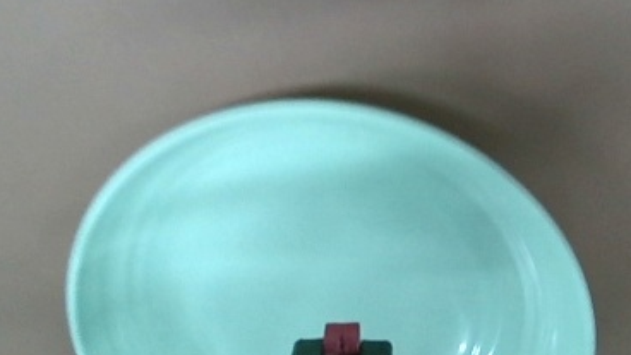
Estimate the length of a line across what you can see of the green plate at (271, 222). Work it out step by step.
Actual size ≈ 18.5 cm
Edges: (68, 279), (579, 269)
Size in the image = sqrt((579 - 68)^2 + (279 - 269)^2) = 511 px
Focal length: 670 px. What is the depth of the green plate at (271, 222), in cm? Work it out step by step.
Depth = focal length * actual size / size in the image = 670 * 18.5 / 511 = 24.3 cm
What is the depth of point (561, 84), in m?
0.232
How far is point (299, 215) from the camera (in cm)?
25.2
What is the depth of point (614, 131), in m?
0.236
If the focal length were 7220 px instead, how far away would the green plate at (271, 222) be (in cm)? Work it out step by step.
Depth = focal length * actual size / size in the image = 7220 * 18.5 / 511 = 261.4 cm
